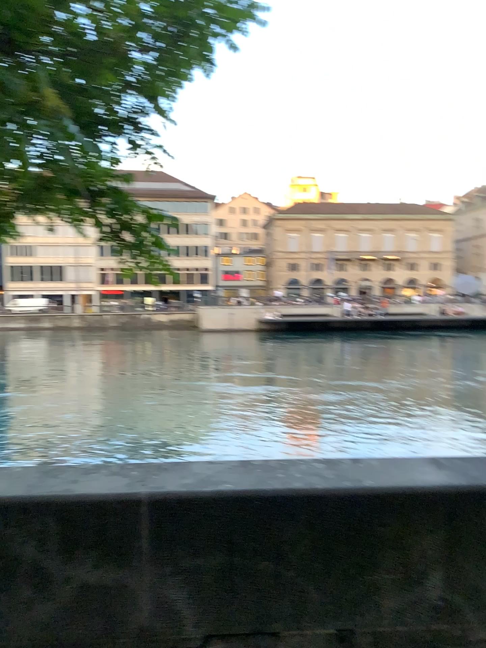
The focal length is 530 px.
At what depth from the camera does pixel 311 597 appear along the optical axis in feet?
7.35

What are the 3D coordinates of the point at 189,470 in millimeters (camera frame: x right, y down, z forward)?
(-228, 673, 2338)

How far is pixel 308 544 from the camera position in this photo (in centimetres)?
223

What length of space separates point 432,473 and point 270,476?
689 millimetres

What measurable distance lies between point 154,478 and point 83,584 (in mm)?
497

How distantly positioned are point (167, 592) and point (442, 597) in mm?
1167

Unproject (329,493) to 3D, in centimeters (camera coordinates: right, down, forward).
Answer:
(37, 74, 224)

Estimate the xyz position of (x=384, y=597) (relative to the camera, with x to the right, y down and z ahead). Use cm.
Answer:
(60, 118, 226)

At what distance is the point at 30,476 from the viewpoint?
2289 mm

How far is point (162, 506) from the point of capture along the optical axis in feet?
7.21

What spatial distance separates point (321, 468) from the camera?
7.66 feet

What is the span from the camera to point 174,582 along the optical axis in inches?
87.0

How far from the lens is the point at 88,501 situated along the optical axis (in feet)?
7.17

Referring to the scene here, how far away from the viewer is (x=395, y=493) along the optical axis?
2258 mm

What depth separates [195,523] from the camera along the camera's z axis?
7.25 feet
